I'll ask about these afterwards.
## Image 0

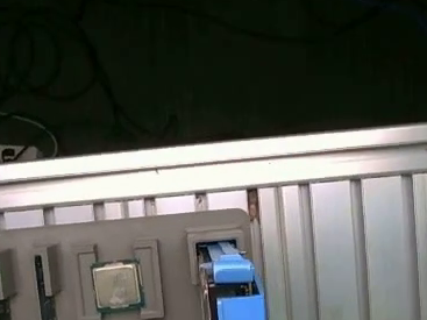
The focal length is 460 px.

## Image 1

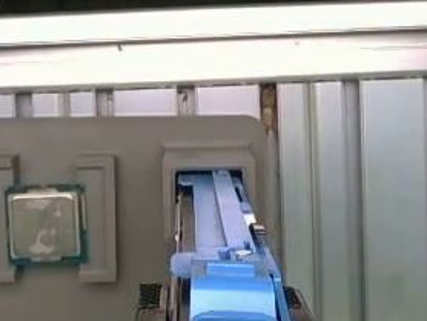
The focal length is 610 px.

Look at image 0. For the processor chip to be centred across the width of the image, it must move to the right.
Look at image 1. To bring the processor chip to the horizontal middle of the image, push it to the right.
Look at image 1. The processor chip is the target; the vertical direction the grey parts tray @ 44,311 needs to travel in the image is up.
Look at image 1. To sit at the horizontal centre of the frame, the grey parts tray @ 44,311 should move right.
